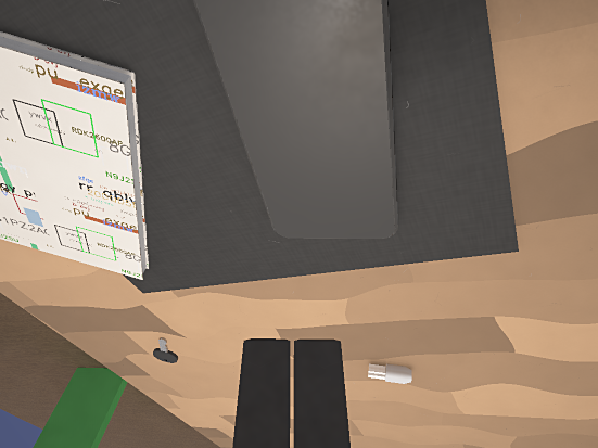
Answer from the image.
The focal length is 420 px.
> Estimate the distance from the camera to the plug seen at column 391, row 373.
A) 1305mm
B) 567mm
C) 374mm
D) 860mm
C)
> When you look at this picture and think about how far things are from the camera, which would you say is nearer, the book seen at column 46, row 145 or the phone seen at column 308, row 87?
A) the book
B) the phone
B)
> Work out which of the key seen at column 164, row 353 and the surface at column 440, row 277 is closer to the camera.
A) the surface at column 440, row 277
B) the key seen at column 164, row 353
A)
> Can you tell how far the surface at column 219, row 4 is from the camera?
A) 290mm
B) 903mm
C) 164mm
D) 512mm
C)
> How far is it from the plug seen at column 391, row 373 over to the surface at column 440, row 277?
A) 26mm
B) 78mm
C) 136mm
D) 45mm
C)
> Does the surface at column 541, row 162 appear closer to the camera than the surface at column 350, row 240 in this picture?
A) No
B) Yes
B)
